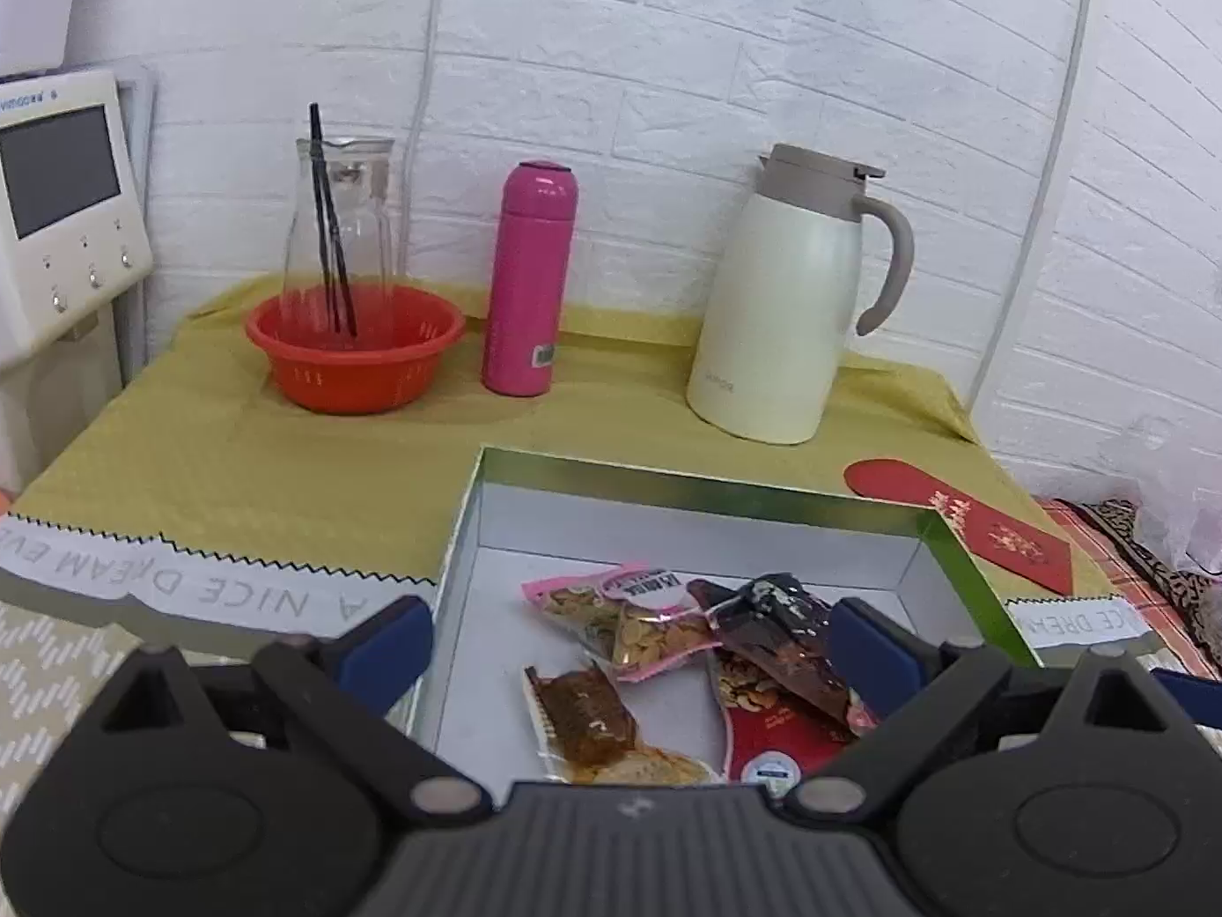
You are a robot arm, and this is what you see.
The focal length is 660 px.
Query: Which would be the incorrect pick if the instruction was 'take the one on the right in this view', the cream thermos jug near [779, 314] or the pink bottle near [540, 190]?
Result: the pink bottle
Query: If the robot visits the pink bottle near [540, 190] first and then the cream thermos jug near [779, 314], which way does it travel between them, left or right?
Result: right
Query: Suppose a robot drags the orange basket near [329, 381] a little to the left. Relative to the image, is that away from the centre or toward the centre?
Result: away from the centre
